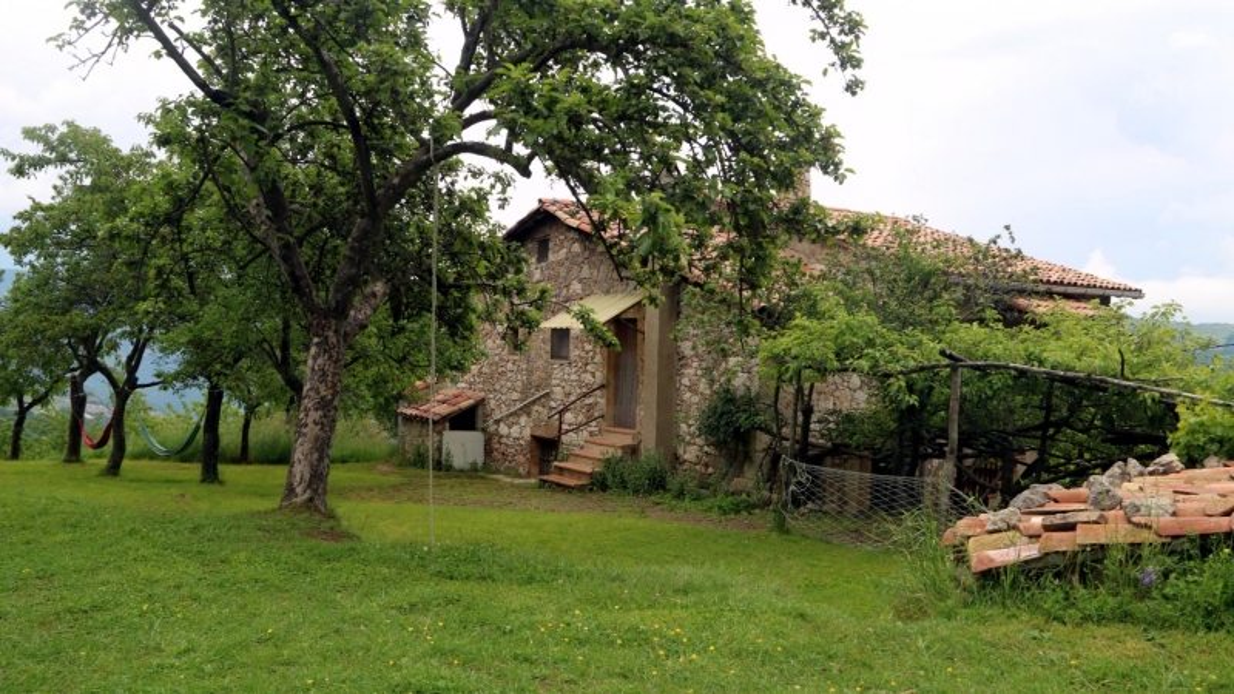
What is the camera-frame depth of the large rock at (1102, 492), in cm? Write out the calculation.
Edges: (1087, 497), (1121, 497)
True size across the line of sight ~ 22.5 cm
Size in the image = 1121 - 1087 = 34 px
Focal length ~ 920 px
Distance = focal length * true size / size in the image = 920 * 22.5 / 34 = 608.8 cm
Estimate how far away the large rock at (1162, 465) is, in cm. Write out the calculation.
Edges: (1145, 470), (1183, 464)
True size across the line of sight ~ 28.3 cm
Size in the image = sqrt((1183 - 1145)**2 + (470 - 464)**2) = 38 px
Distance = focal length * true size / size in the image = 920 * 28.3 / 38 = 685.2 cm
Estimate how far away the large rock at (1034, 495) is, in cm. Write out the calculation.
Edges: (1009, 502), (1062, 489)
True size across the line of sight ~ 38.4 cm
Size in the image = sqrt((1062 - 1009)**2 + (502 - 489)**2) = 55 px
Distance = focal length * true size / size in the image = 920 * 38.4 / 55 = 642.3 cm
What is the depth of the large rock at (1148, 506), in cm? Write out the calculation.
Edges: (1122, 509), (1174, 505)
True size across the line of sight ~ 32.1 cm
Size in the image = sqrt((1174 - 1122)**2 + (509 - 505)**2) = 52 px
Distance = focal length * true size / size in the image = 920 * 32.1 / 52 = 567.9 cm
